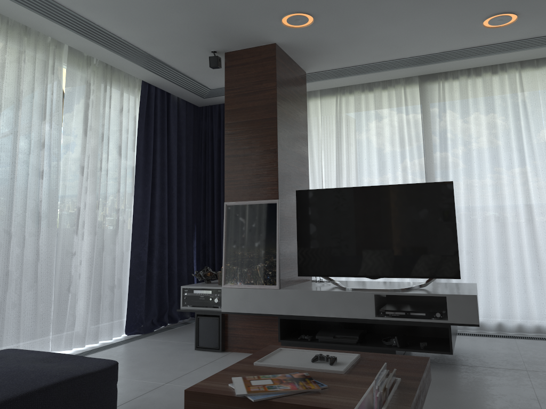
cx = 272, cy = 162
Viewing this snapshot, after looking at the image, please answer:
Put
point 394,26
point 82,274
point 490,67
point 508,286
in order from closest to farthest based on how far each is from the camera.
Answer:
point 394,26 < point 82,274 < point 508,286 < point 490,67

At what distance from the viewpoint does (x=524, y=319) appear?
430cm

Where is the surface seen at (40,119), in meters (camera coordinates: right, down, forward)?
(-1.85, -0.34, 3.74)

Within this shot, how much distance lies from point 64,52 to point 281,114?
2.07m

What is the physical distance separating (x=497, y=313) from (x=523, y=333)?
0.26 m

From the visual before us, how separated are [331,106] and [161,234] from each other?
2359 mm

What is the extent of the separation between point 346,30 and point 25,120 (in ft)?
8.63

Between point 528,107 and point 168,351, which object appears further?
point 528,107

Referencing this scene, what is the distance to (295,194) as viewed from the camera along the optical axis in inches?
165

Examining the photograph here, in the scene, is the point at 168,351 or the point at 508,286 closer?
the point at 168,351

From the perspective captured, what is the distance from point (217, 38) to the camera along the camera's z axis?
392 cm

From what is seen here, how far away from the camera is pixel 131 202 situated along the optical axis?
15.4 feet

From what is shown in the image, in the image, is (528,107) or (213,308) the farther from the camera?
(528,107)

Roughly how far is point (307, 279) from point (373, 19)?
7.62 ft

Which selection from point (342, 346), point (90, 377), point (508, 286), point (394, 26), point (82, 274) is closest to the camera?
point (90, 377)

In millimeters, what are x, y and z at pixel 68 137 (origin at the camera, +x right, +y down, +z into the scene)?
(-1740, -212, 4008)

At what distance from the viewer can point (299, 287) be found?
380 centimetres

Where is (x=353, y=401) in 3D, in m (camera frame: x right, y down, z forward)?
(0.27, 0.81, 1.59)

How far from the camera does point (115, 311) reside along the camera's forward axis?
441 centimetres

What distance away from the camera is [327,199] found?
3.81 meters

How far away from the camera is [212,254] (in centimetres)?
556

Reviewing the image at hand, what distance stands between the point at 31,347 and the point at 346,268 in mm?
2449

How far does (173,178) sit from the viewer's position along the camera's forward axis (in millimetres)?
5294
